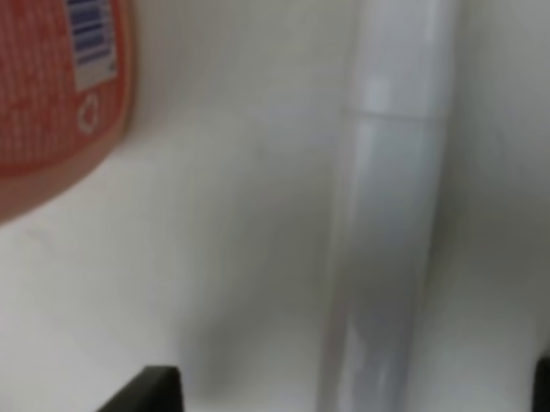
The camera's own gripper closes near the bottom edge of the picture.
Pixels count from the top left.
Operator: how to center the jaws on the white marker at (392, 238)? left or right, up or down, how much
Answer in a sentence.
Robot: Along its own axes, the gripper should go toward the white marker at (392, 238) by 1 centimeter to the right and 3 centimeters up.
